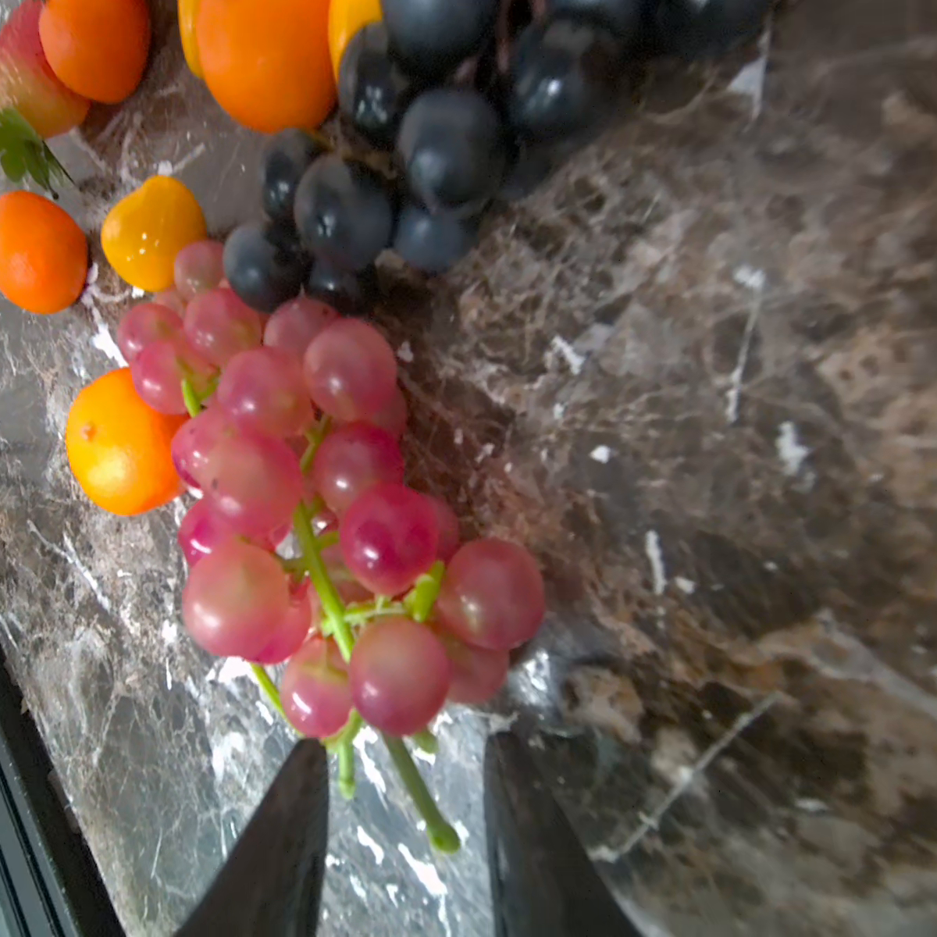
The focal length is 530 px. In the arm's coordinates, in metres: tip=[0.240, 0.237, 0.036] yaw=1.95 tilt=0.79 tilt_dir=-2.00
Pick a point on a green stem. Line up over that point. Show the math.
Green stem: pixel (440, 834)
Where the gripper would land: (467, 716)
Offset right in the image ≈ 0.005 m, after correcting for the viewing angle (in raw pixels, the point is left of the landing spot)
Offset up in the image ≈ -0.013 m
Image right, in the arm's axes = (cos(yaw), sin(yaw)) = (cos(1.95), sin(1.95)) = (-0.370, 0.929)
Image up, in the arm's axes = (-sin(yaw), cos(yaw)) = (-0.929, -0.370)
Move = offset right × image right + offset up × image up = 0.005 × (-0.370, 0.929) + (-0.013) × (-0.929, -0.370) = (0.010, 0.009) m
Target = tip + move = (0.240, 0.237) + (0.010, 0.009) = (0.250, 0.246) m
Distance to move = √(0.010² + 0.009²) = 0.013 m
Already lined up (within 0.02 m)? 0.013 < 0.02, so yes
